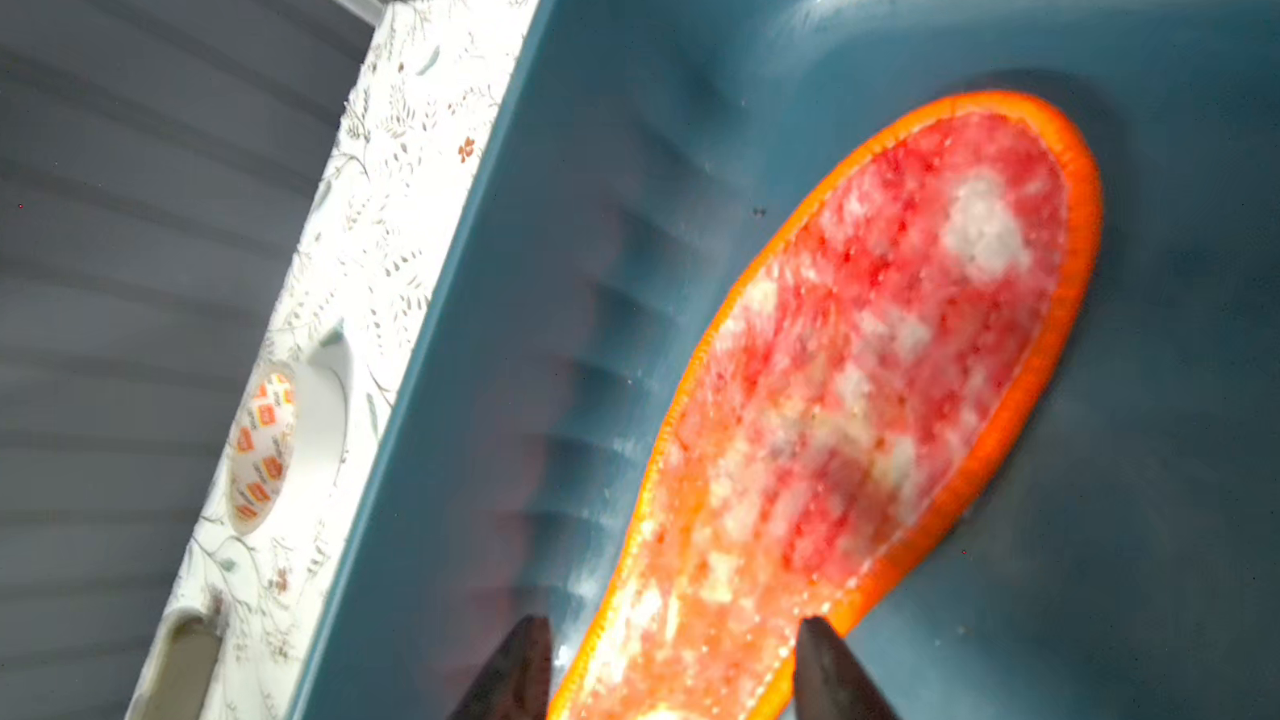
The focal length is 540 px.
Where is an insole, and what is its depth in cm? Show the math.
Location: (872, 365)
Edges: (677, 392), (928, 552)
Size in pixels = √((928 − 677)² + (552 − 392)²) = 298 px
True size ≈ 6.9 cm
Depth = focal length × true size / size in pixels = 540 × 6.9 / 298 = 12.5 cm
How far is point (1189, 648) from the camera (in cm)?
8.7
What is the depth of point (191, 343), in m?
0.434
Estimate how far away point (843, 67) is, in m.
0.144
